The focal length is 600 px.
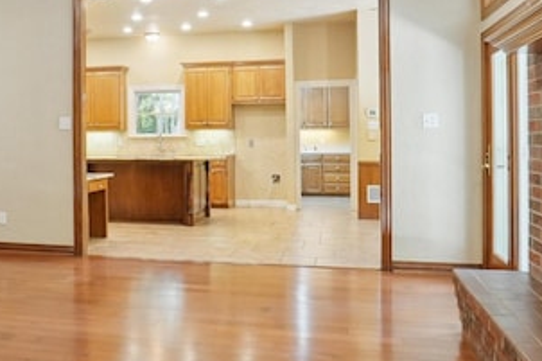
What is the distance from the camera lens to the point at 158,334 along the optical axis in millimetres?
3359

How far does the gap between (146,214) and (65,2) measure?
3439 mm

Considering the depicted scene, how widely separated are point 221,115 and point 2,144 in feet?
16.5

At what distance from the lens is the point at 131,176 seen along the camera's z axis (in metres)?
8.13

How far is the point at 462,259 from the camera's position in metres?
5.36

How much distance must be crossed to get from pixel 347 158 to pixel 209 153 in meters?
3.24

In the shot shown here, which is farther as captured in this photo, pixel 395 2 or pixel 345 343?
pixel 395 2

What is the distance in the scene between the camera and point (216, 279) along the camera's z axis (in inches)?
190

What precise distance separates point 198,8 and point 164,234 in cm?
323

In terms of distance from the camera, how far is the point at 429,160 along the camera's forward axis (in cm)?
536

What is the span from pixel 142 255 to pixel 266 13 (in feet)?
15.0

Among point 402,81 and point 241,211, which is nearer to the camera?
point 402,81

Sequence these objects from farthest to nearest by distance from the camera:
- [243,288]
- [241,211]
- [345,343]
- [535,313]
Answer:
1. [241,211]
2. [243,288]
3. [345,343]
4. [535,313]

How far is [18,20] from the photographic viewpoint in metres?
5.62

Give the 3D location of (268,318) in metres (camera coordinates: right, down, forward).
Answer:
(-0.03, 0.85, 3.79)

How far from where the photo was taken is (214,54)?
34.1 ft

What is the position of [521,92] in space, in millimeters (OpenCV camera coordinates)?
(1663, -606, 4460)

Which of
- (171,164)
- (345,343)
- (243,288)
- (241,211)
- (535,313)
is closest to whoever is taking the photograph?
(535,313)

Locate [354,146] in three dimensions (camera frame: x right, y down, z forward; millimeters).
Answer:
(1217, -527, 9538)

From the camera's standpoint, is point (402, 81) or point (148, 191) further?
point (148, 191)

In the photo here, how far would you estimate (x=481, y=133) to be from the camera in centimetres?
526

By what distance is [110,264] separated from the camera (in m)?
5.25

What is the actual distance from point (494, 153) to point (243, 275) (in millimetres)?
2211
